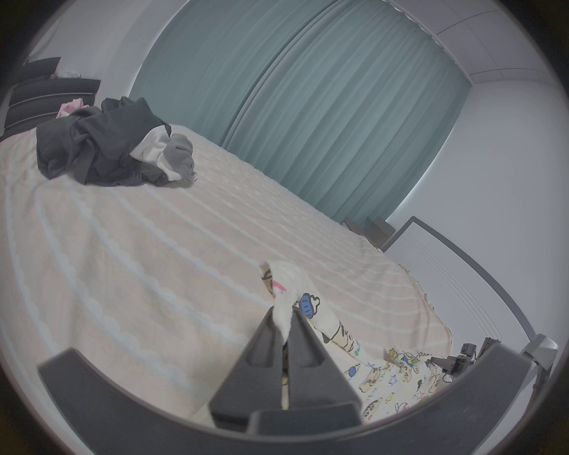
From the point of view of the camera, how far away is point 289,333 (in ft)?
0.21

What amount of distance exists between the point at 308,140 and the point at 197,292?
4.360ft

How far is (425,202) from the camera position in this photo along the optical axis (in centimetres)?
107.2

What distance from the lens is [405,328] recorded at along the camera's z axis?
386 millimetres

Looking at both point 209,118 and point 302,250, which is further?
point 209,118

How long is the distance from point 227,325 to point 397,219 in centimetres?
163.2

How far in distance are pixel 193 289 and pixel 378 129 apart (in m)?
1.63

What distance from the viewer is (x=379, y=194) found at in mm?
1384

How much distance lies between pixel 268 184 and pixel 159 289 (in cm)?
78.0

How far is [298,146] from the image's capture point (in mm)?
1210

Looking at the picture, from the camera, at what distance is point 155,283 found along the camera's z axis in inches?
6.29

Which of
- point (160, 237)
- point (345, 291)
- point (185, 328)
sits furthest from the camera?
point (345, 291)

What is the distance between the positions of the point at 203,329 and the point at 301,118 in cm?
142.0

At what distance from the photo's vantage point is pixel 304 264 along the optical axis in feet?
1.36

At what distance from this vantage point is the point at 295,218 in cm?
66.6

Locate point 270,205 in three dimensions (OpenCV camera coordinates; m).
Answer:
(-0.056, -0.091, 0.623)

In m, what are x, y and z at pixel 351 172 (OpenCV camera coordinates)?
(0.607, -0.497, 1.275)

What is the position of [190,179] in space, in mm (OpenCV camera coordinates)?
(-281, -144, 408)

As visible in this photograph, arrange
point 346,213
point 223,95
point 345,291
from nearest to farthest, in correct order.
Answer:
point 345,291 → point 223,95 → point 346,213

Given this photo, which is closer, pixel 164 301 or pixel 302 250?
pixel 164 301

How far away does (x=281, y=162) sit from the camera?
1.28 meters

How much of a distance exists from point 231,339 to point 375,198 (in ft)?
5.43
